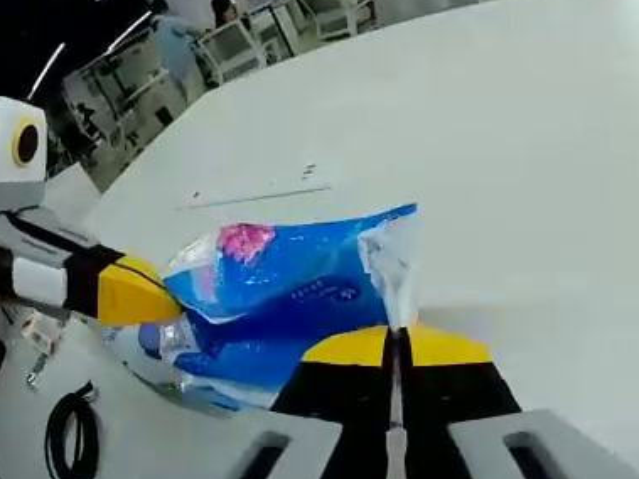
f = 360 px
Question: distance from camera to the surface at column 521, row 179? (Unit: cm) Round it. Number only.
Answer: 24

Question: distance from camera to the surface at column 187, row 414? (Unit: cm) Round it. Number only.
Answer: 24

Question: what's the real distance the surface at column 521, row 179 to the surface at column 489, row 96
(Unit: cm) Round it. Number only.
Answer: 15

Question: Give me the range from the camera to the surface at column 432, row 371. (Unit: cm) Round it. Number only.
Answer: 8

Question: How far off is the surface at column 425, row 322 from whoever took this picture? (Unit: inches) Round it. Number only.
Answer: 8

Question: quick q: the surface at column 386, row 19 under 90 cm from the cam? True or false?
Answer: False

